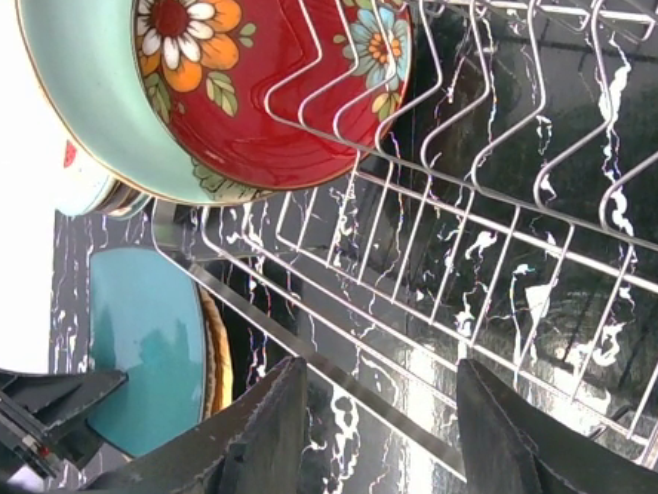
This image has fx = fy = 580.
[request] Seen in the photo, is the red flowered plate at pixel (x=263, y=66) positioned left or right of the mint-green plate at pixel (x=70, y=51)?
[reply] right
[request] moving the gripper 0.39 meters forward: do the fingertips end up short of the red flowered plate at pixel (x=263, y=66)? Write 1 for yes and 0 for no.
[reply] 0
